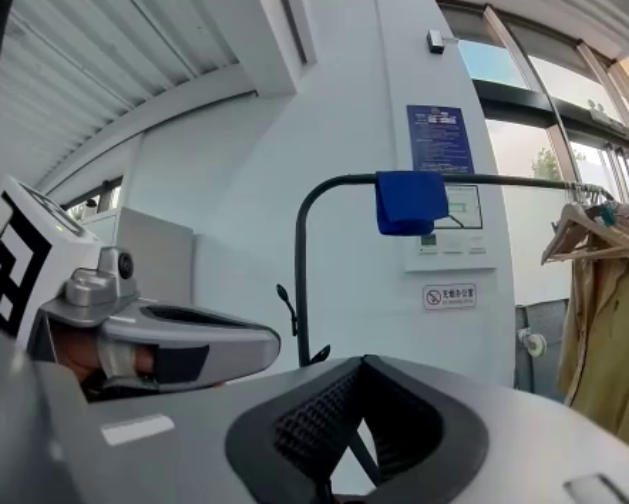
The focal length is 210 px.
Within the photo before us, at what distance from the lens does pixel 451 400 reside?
51mm

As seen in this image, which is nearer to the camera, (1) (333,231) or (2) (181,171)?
(1) (333,231)

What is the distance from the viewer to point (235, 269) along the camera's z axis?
3.455 ft

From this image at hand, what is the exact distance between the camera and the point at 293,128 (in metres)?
1.087

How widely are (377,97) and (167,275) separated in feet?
4.538

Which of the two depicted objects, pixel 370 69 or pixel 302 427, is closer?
pixel 302 427

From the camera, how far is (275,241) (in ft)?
3.342

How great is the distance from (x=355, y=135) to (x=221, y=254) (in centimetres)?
88.7

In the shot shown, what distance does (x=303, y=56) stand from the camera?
111.3 cm

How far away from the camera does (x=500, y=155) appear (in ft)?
3.620

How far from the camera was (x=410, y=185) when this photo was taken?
1.438 feet

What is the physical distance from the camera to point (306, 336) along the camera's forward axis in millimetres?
458

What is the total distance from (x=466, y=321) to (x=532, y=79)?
2268 mm

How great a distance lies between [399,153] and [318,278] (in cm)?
69.3

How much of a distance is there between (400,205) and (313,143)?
2.571 feet

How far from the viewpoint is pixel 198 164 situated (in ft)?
4.024

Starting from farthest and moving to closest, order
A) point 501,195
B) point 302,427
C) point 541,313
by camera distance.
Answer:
point 541,313
point 501,195
point 302,427

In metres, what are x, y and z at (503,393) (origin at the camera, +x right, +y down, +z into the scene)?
(0.061, 0.050, 0.047)

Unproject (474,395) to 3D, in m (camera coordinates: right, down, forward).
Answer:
(0.051, 0.050, 0.051)

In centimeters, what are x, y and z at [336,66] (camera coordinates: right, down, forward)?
(7.7, -114.6, 109.1)

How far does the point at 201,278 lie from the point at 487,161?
1552mm

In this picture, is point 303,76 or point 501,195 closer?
point 501,195

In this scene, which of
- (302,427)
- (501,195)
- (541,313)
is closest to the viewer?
(302,427)
